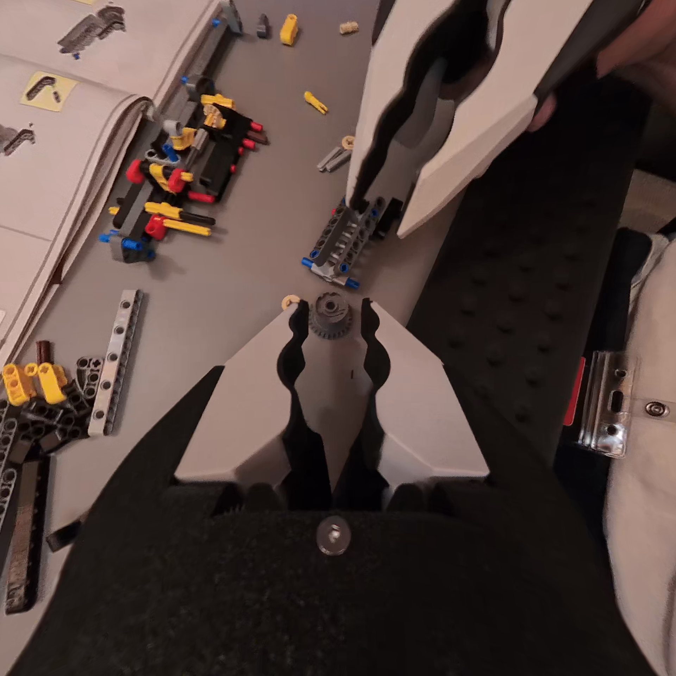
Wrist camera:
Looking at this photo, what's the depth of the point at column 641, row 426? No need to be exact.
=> Approx. 18 centimeters
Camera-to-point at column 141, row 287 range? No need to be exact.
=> Approx. 18 centimeters
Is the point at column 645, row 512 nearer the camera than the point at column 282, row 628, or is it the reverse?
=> The point at column 282, row 628
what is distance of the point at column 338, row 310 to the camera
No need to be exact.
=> Approx. 17 centimeters
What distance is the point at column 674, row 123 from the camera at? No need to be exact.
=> Approx. 26 centimeters
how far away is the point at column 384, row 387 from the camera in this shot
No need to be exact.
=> Approx. 9 centimeters
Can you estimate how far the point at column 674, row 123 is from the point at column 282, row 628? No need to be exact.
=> Approx. 45 centimeters
